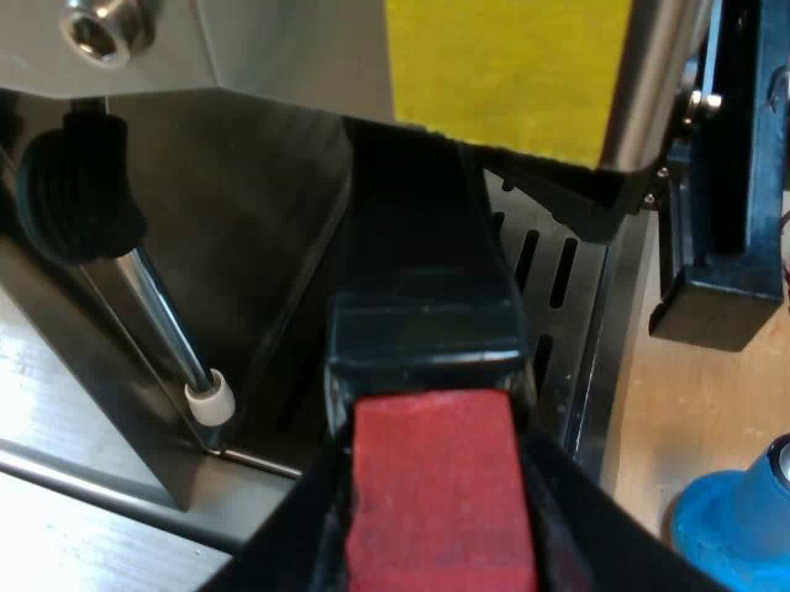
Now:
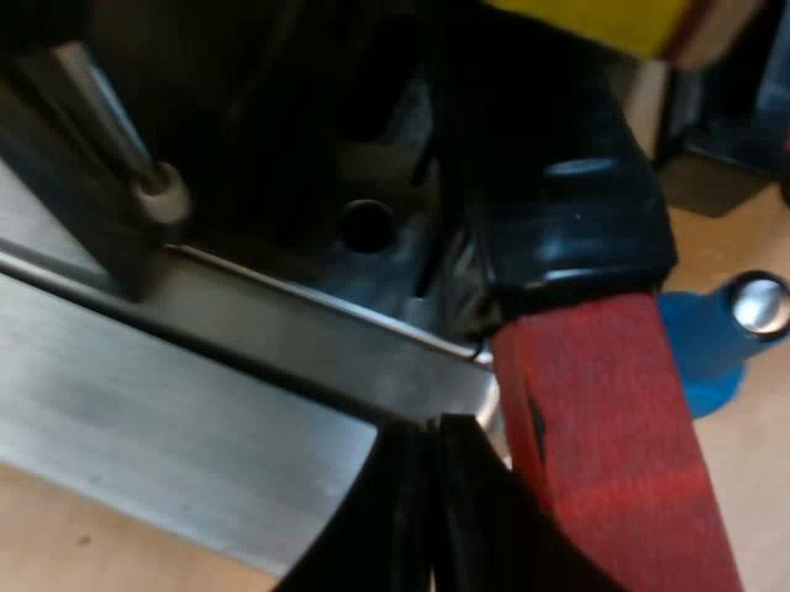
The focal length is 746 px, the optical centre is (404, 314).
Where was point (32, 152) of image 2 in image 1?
[93, 356]
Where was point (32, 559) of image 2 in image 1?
out of view
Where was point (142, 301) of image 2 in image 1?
[190, 510]
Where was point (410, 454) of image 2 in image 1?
on the gripper
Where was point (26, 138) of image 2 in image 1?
[88, 343]
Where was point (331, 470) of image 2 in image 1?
out of view
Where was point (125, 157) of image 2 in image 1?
[175, 361]
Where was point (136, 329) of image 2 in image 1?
[181, 538]
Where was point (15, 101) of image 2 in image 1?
[81, 309]
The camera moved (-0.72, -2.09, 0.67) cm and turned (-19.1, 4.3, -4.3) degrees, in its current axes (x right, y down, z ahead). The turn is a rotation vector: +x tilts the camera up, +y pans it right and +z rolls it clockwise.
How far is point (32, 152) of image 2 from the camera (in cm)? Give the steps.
Match in image 1: (93, 356)
Lens distortion: small
Corrected for the turn = (93, 356) rotated by (19.1, -4.3, 4.3) degrees = (16, 70)
Shift in y = 70 - 152 = -82 px
Pixels from centre = 70 - 314 = -244 px
Depth = (focal length * move down - pixels from centre * move ahead) / shift = (746 * (-2.09) - (-244) * 0.67) / (-82) = (-1559.14 - (-163.48)) / (-82) = -1395.66 / (-82) = 17.0 cm
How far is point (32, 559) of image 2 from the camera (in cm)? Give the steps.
Match in image 1: out of view, so can't triangulate
Depth by eye: about 25.6 cm
